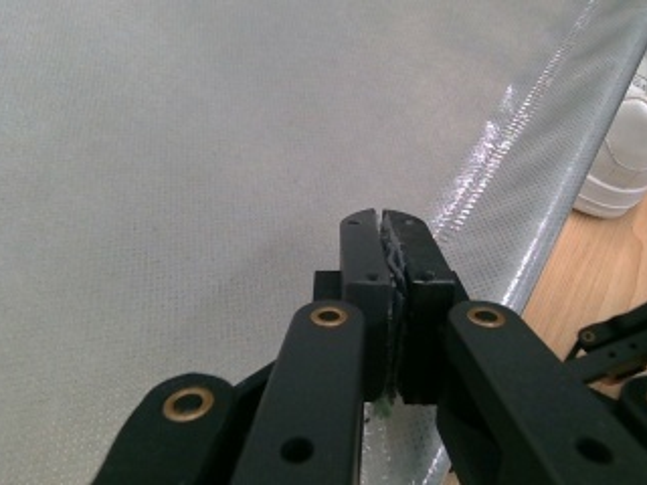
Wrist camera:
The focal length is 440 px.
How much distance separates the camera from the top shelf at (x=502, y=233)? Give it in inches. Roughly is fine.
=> about 5 inches
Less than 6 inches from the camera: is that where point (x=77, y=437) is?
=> yes
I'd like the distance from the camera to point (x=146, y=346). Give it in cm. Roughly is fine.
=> about 12 centimetres
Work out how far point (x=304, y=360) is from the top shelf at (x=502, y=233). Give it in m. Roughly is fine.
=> about 0.08 metres
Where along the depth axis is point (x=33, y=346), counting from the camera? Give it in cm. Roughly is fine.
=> about 12 centimetres
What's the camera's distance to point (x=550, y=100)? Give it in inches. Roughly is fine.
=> about 6 inches
